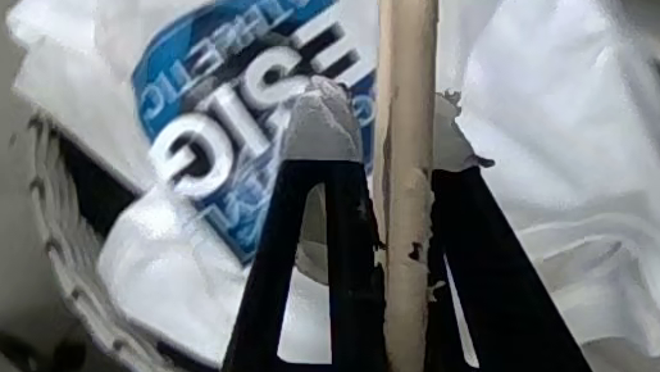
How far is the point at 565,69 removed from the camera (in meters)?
0.47

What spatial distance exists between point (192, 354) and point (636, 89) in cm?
28.9

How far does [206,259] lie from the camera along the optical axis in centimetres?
45.6

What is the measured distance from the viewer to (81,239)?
531mm

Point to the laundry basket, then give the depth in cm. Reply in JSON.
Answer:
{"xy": [62, 227], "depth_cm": 51.9}

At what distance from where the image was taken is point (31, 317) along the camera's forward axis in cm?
84.7

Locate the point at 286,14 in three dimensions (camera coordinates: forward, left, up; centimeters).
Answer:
(46.4, 2.5, 9.6)

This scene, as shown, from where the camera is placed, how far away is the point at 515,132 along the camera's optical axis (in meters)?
0.46

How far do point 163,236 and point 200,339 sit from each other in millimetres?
62

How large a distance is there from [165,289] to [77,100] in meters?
0.13

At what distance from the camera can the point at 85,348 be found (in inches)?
25.91

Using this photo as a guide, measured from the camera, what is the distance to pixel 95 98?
50.4 cm

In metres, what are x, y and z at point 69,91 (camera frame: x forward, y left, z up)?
(0.510, 0.161, 0.059)

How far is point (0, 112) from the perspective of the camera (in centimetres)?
90.9

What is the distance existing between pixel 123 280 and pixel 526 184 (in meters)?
0.23
